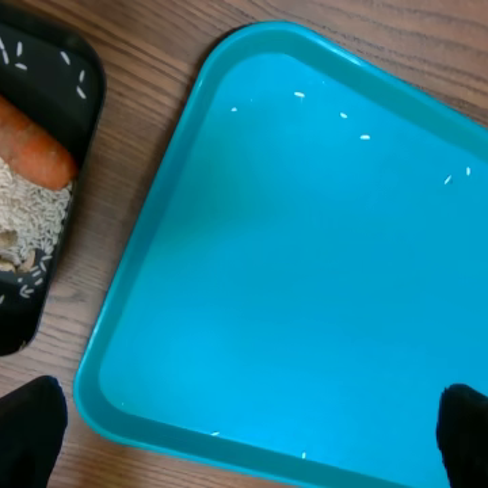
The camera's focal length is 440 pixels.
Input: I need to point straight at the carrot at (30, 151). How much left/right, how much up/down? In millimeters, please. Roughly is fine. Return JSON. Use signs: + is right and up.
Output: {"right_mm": -116, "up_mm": 16}
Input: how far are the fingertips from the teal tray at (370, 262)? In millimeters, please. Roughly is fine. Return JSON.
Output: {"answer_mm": 239}
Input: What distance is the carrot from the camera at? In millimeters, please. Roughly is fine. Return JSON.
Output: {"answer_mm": 229}
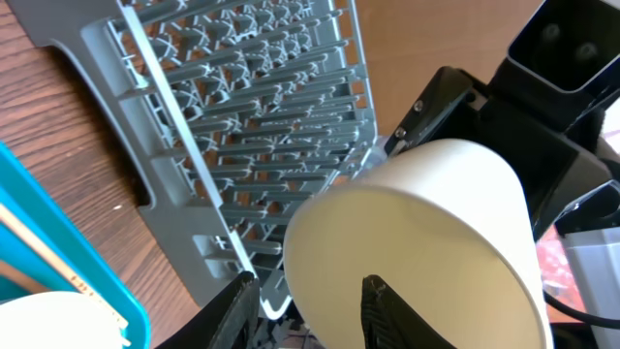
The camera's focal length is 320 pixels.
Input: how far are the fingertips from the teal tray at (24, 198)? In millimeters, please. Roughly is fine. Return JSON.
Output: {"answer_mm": 247}
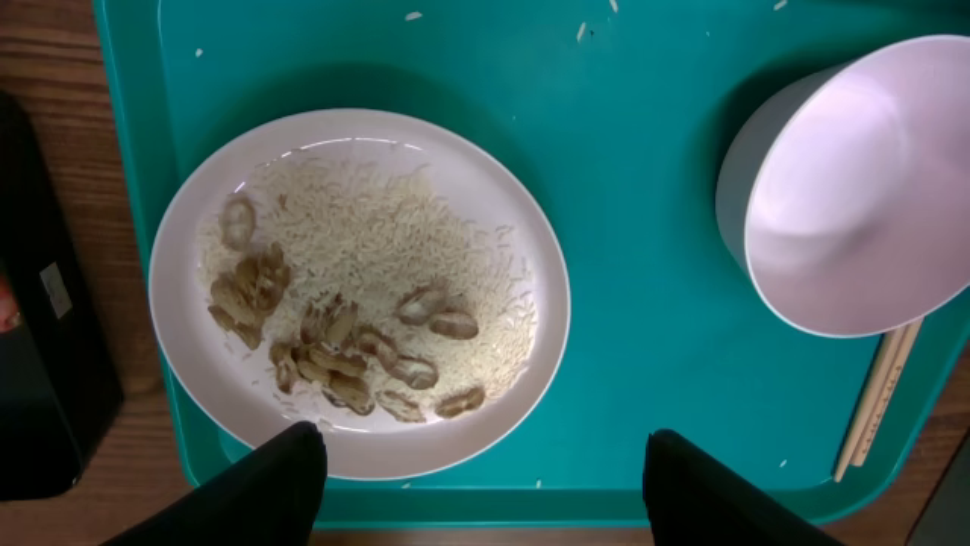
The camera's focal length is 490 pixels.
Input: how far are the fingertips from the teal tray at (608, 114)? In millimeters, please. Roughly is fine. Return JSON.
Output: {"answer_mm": 169}
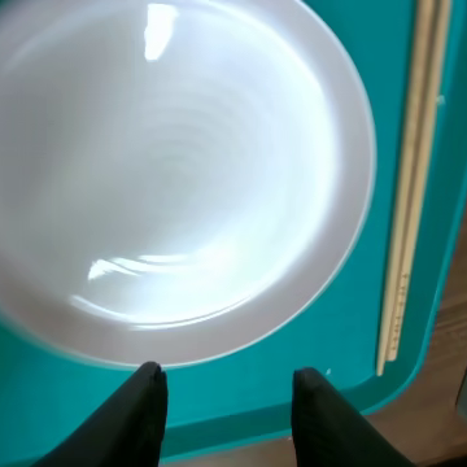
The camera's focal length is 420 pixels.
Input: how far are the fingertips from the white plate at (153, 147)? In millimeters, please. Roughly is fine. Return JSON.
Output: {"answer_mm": 116}
